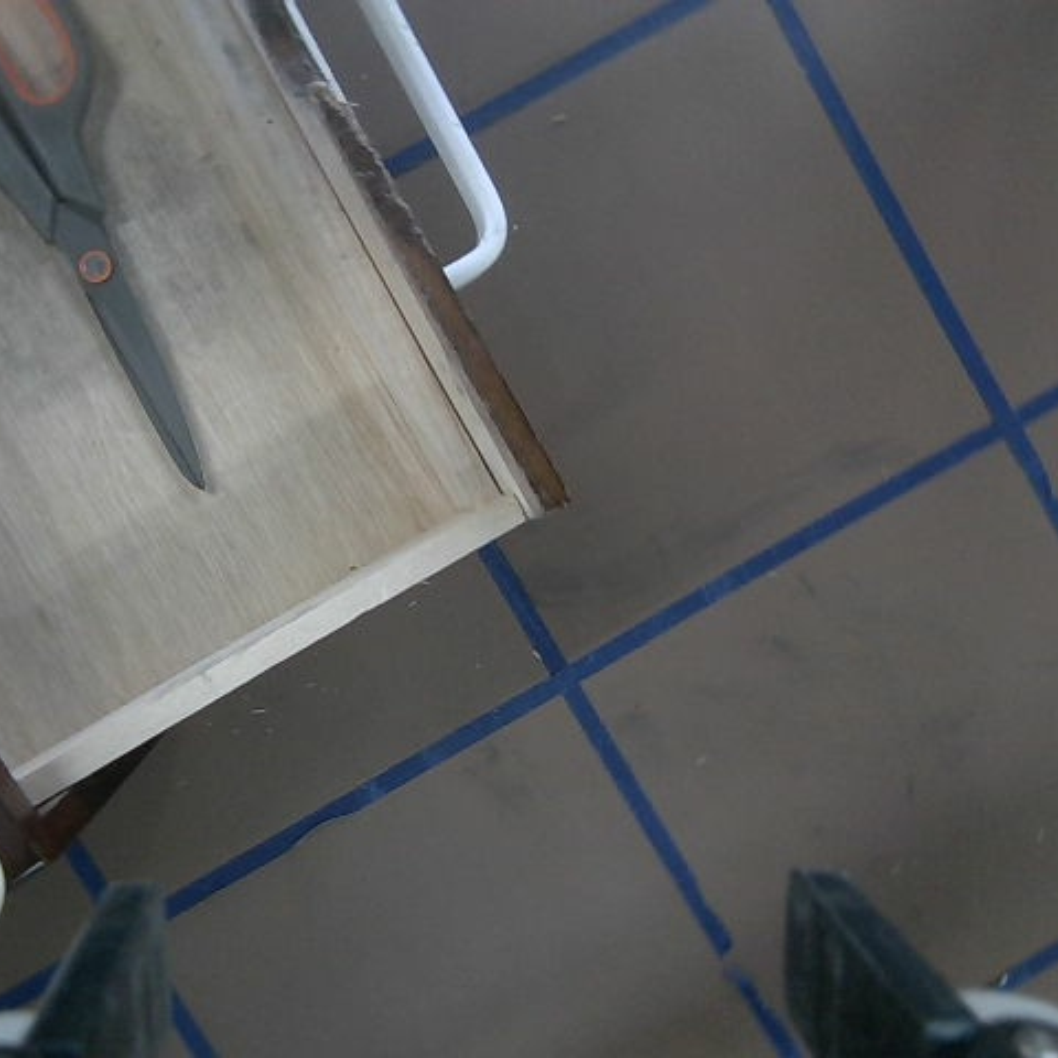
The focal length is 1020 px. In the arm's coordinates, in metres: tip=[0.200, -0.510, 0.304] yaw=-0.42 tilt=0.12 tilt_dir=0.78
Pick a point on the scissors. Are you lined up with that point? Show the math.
Scissors: pixel (7, 122)
Going straight down, the gripper lands at: (396, 660)
Error right in the image ≈ -0.129 m
Error up in the image ≈ 0.198 m
Image right, in the arm's axes = (cos(yaw), sin(yaw)) = (cos(-0.42), sin(-0.42)) = (0.913, -0.408)
Image up, in the arm's axes = (-sin(yaw), cos(yaw)) = (0.408, 0.913)
Move = error right × image right + error up × image up = -0.129 × (0.913, -0.408) + 0.198 × (0.408, 0.913) = (-0.037, 0.233) m
Goal = tip + move = (0.200, -0.510) + (-0.037, 0.233) = (0.163, -0.277) m
Distance to move = √((-0.037)² + 0.233²) = 0.236 m
Lined up (within 0.02 m)? 0.236 ≥ 0.02, so no
